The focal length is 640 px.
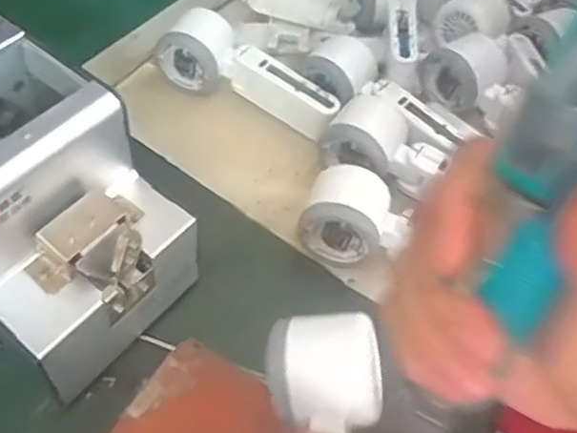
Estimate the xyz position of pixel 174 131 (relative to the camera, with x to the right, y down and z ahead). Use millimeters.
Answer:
(-97, -73, 537)

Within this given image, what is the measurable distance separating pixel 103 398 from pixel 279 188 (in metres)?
0.206

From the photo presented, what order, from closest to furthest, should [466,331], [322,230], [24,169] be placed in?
[466,331]
[24,169]
[322,230]

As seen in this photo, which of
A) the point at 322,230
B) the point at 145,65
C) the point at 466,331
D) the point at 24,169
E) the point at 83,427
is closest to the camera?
the point at 466,331

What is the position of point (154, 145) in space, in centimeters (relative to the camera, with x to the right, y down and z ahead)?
(-11.1, -5.9, 52.3)

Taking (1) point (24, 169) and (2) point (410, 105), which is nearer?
(1) point (24, 169)

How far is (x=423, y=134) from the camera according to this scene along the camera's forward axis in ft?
1.658

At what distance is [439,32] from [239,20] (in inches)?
7.55

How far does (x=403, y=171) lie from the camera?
49.6cm

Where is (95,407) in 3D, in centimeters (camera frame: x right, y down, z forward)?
(-12.1, 12.0, 40.0)

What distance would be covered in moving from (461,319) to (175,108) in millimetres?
400

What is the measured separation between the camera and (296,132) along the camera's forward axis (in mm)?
546

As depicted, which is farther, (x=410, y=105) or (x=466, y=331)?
(x=410, y=105)

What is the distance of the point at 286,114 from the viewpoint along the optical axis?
1.793ft

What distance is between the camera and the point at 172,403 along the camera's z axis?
366mm

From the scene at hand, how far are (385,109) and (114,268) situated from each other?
255 millimetres

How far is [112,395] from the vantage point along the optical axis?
0.407 m

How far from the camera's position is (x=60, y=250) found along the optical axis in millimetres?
345

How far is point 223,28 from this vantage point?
0.547 meters

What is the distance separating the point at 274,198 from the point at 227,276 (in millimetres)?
72

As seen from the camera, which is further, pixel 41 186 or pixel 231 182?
pixel 231 182

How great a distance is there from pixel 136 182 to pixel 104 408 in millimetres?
144

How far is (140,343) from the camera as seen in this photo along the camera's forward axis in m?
0.424
